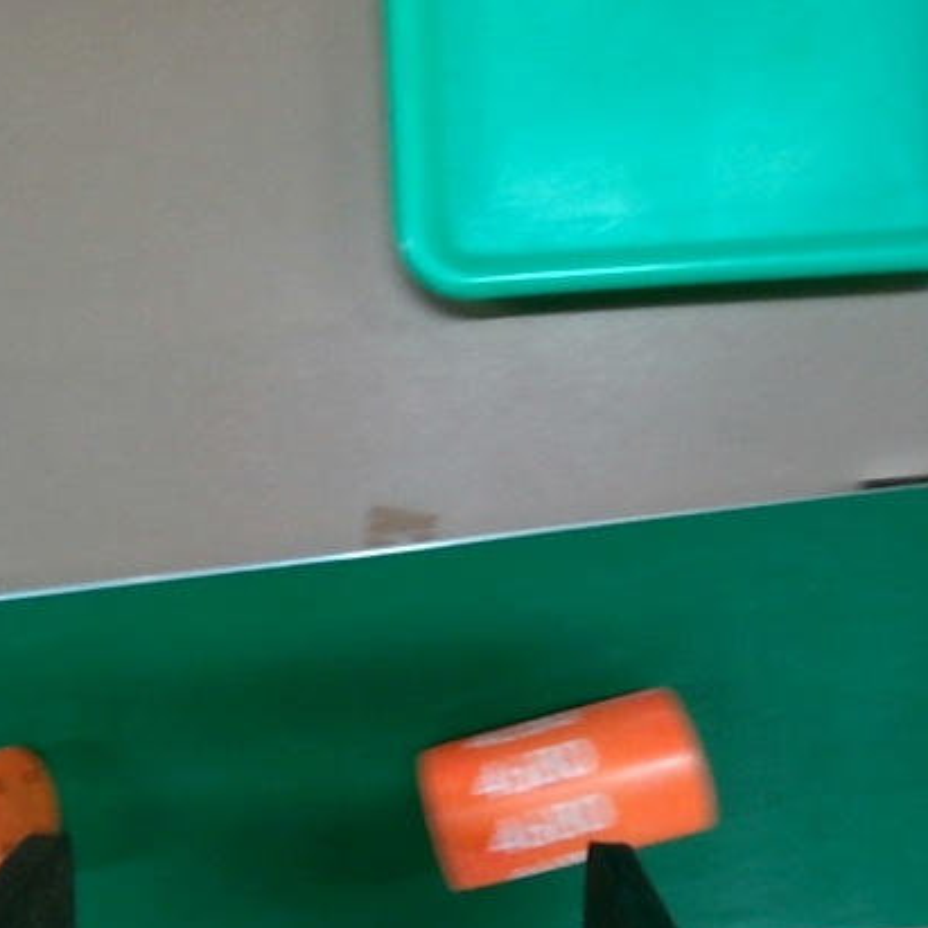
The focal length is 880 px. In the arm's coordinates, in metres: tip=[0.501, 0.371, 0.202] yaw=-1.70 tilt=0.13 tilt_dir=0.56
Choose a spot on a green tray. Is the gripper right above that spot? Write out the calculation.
Green tray: pixel (592, 145)
Going straight down, the gripper lands at: (392, 712)
Offset right in the picture ≈ 0.081 m
Offset up in the picture ≈ 0.217 m
Picture right, in the arm's axes = (cos(yaw), sin(yaw)) = (cos(-1.70), sin(-1.70)) = (-0.129, -0.992)
Picture up, in the arm's axes = (-sin(yaw), cos(yaw)) = (0.992, -0.129)
Move = offset right * picture right + offset up * picture up = 0.081 * (-0.129, -0.992) + 0.217 * (0.992, -0.129) = (0.205, -0.108) m
New position = tip + move = (0.501, 0.371) + (0.205, -0.108) = (0.706, 0.263) m
Length of the move = sqrt(0.205^2 + (-0.108)^2) = 0.232 m
Lined up (within 0.02 m)? 0.232 >= 0.02, so no
